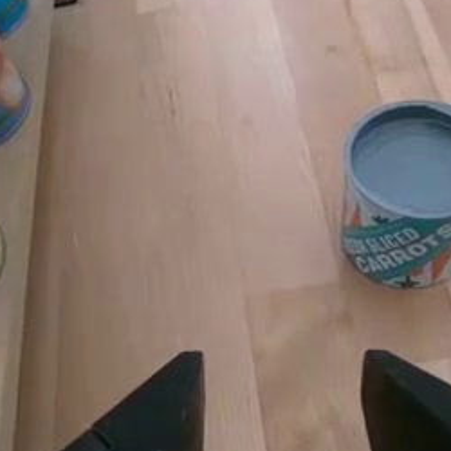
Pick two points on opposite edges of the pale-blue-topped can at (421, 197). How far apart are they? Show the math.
Actual span ≈ 8.4 cm
Edges: (418, 286), (426, 101)
Span in pixels = √((426 − 418)² + (286 − 101)²) = 185 px
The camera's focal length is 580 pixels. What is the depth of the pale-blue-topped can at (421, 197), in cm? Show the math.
Depth = focal length × actual span ÷ span in pixels = 580 × 8.4 ÷ 185 = 26.3 cm
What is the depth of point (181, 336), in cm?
28.1
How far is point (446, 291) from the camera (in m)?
0.275
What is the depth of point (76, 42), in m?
0.403
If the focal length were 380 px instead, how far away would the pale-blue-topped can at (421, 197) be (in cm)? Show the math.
Depth = focal length × actual span ÷ span in pixels = 380 × 8.4 ÷ 185 = 17.3 cm
